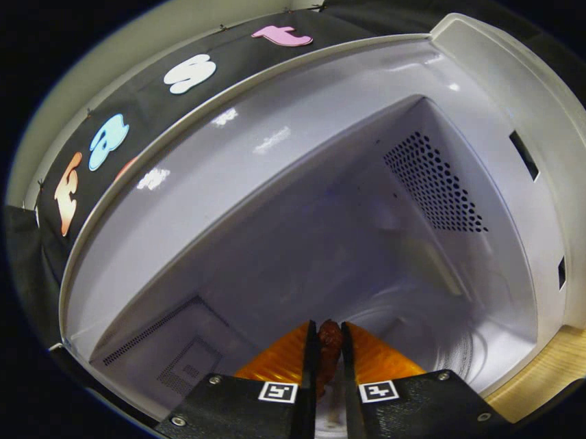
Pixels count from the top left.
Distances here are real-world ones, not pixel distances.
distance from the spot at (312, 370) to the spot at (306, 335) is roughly 39 mm
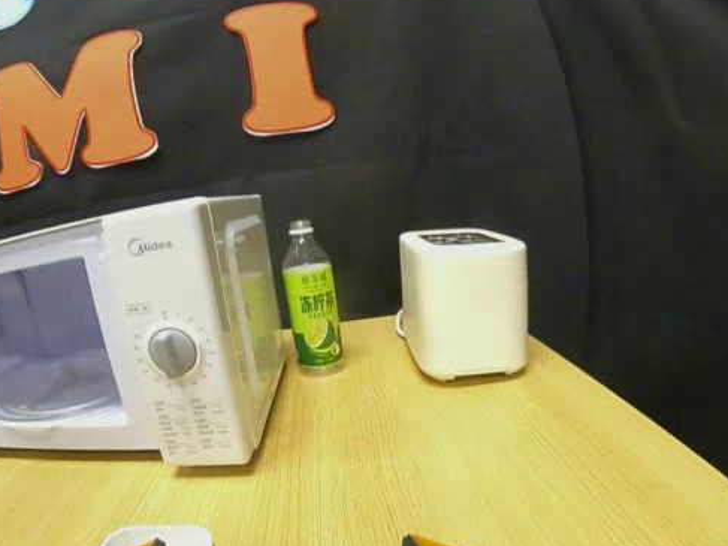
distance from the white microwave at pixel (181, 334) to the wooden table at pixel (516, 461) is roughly 295 mm
